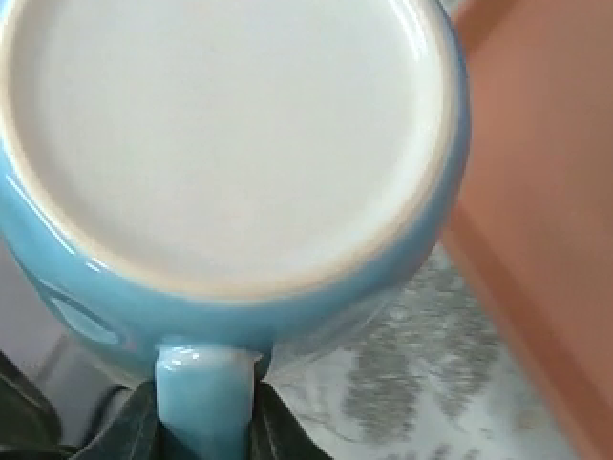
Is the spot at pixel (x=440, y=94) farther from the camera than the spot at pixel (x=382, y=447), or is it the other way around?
I think the spot at pixel (x=382, y=447).
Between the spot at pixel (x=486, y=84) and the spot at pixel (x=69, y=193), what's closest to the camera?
The spot at pixel (x=69, y=193) is in front.
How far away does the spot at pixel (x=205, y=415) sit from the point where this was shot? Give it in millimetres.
Depth: 111 millimetres.
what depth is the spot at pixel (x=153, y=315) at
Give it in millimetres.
103 millimetres or so.
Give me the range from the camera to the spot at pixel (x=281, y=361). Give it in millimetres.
About 115 millimetres from the camera.
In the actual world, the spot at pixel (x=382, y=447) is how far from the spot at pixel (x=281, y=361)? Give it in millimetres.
294 millimetres or so.
